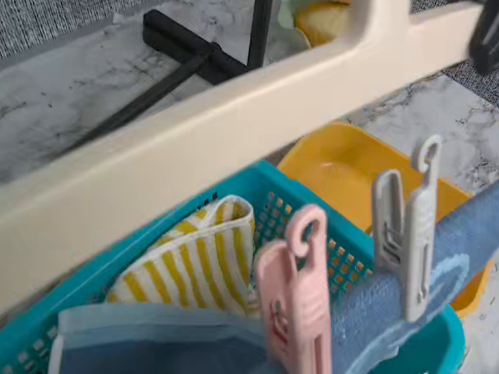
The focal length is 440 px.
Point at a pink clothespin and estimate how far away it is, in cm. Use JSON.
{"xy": [293, 292], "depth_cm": 12.2}
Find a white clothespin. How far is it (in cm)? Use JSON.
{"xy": [402, 224], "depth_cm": 16.3}
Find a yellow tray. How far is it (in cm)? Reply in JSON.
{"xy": [349, 167], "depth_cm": 56.3}
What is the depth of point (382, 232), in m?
0.167
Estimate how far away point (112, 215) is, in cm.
7.4
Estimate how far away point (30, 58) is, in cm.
56.0
